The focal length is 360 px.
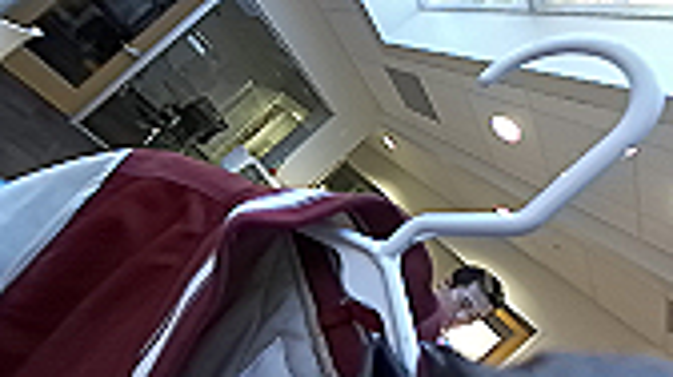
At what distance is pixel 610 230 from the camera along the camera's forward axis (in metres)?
2.457

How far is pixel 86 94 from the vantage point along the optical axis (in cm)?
346.7

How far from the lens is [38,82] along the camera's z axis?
127.02 inches

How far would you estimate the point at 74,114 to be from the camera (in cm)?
345.8
